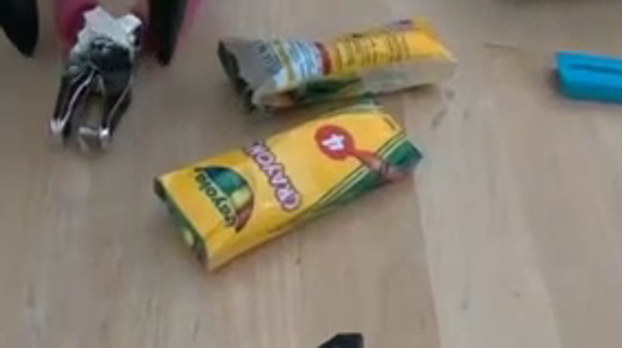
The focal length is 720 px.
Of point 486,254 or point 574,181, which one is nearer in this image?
point 486,254

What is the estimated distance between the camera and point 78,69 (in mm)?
297

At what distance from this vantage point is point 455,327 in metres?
0.250

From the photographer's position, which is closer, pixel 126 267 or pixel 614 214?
pixel 126 267

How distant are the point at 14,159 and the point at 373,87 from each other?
13.9 cm

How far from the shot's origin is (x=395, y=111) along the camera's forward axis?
0.317 meters

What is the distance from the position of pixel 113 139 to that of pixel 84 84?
0.024 m

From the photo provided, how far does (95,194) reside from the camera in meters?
0.271

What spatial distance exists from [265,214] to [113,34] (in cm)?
10.7

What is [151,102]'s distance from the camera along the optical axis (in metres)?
0.303

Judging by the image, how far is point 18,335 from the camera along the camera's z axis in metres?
0.234

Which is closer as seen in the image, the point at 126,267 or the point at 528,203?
the point at 126,267

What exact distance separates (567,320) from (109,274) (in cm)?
16.3

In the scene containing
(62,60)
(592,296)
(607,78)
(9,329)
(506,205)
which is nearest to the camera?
(9,329)

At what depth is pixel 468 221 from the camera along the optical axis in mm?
282

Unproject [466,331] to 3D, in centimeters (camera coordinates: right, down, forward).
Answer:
(5.6, 5.6, 24.9)

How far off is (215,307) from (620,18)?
0.929 feet

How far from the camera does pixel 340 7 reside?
0.358 metres

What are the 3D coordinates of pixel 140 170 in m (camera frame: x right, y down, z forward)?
(-0.061, 0.000, 0.280)

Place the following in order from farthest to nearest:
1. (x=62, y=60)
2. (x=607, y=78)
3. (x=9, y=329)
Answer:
(x=607, y=78) > (x=62, y=60) > (x=9, y=329)

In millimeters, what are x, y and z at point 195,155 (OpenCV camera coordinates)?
(-42, -6, 288)

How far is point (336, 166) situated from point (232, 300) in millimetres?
61

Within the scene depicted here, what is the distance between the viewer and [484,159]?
0.305m
